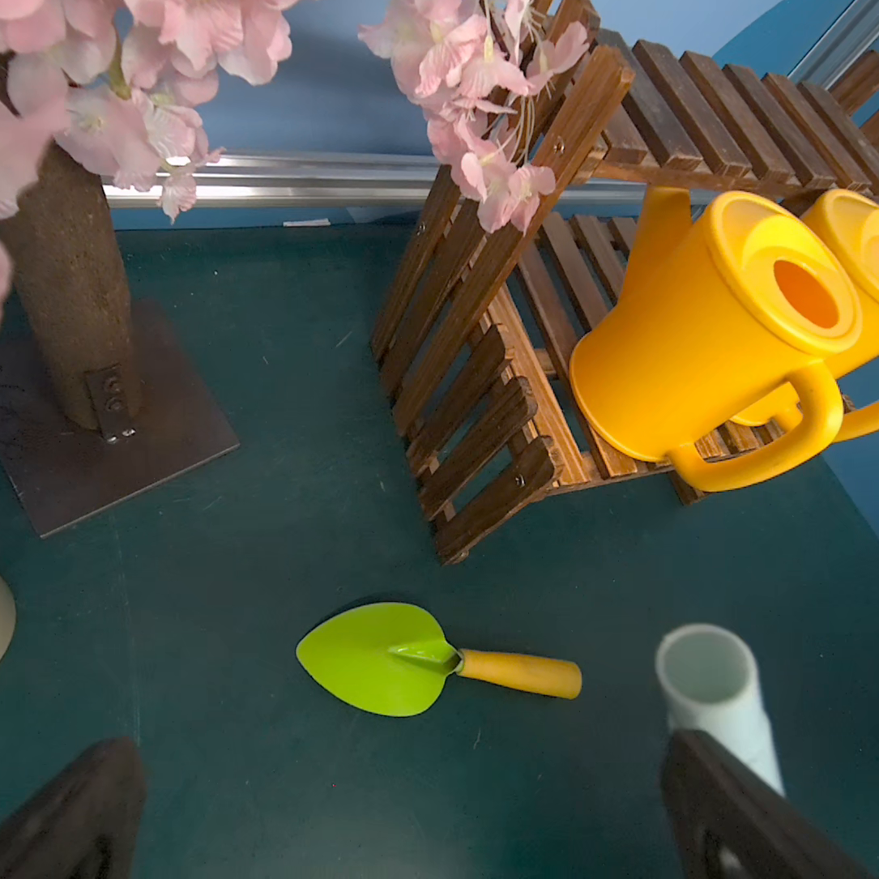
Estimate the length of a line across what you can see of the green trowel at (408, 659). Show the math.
Physical size ≈ 18.9 cm
Edges: (298, 659), (560, 659)
Apparent size = 560 − 298 = 262 px
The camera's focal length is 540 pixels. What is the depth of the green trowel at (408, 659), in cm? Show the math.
Depth = focal length × physical size / apparent size = 540 × 18.9 / 262 = 39.0 cm
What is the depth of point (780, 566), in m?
0.55
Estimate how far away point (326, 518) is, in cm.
40.7
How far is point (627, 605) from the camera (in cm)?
46.6
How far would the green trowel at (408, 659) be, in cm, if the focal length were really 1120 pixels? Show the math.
Depth = focal length × physical size / apparent size = 1120 × 18.9 / 262 = 80.8 cm
